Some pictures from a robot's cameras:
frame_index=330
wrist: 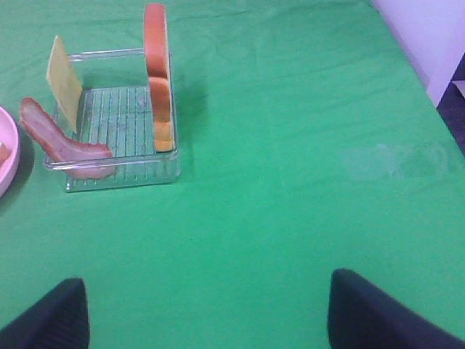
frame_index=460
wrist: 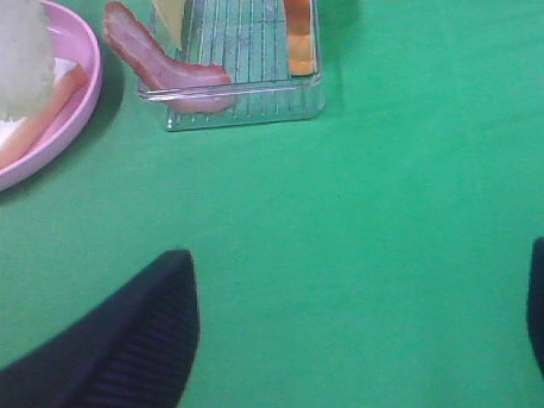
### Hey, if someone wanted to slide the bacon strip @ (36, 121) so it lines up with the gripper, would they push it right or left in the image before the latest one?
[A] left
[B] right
B

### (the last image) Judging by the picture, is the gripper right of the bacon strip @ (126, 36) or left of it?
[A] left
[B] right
B

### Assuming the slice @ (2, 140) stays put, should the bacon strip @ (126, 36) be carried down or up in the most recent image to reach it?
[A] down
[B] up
A

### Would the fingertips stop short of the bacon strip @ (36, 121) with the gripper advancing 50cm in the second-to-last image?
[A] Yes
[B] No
B

